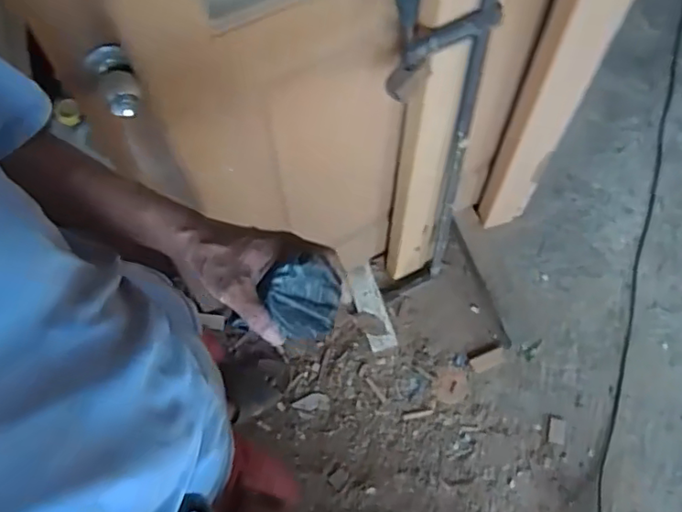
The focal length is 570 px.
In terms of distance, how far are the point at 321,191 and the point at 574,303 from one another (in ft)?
2.835

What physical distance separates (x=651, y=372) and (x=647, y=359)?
36 millimetres

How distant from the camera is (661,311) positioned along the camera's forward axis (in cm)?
159.8

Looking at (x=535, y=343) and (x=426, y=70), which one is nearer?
(x=426, y=70)

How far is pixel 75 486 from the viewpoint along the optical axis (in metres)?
0.279

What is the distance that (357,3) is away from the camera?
0.790 metres

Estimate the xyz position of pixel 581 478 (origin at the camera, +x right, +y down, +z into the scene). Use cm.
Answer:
(60.2, 55.7, 140.8)

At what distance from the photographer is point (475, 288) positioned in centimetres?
155.8

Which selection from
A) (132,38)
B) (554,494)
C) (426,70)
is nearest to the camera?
(132,38)

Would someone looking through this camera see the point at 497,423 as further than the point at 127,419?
Yes

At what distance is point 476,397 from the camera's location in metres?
1.451

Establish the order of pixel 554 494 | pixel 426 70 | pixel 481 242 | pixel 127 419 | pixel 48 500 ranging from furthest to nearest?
1. pixel 481 242
2. pixel 554 494
3. pixel 426 70
4. pixel 127 419
5. pixel 48 500

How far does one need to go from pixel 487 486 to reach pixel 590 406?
358 mm

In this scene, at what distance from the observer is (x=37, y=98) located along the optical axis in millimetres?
447

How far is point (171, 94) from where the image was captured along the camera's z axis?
0.752m

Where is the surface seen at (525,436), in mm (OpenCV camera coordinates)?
(468, 459, 1433)

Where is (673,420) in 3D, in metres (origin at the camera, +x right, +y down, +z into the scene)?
(0.869, 0.431, 1.473)

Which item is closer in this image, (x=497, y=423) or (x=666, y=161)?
(x=497, y=423)

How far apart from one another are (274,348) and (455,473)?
0.540m

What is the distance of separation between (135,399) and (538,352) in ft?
4.307

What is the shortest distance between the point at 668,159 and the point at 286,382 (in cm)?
135.5

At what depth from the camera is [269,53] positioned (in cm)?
78.2

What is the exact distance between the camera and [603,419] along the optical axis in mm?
1458
